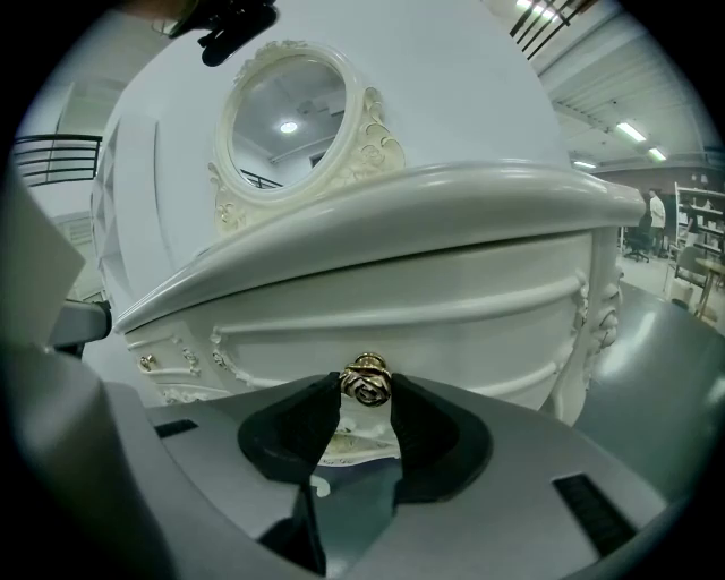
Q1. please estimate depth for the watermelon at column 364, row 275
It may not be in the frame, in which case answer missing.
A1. missing

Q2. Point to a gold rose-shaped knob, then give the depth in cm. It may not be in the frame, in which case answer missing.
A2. column 367, row 383, 9.1 cm

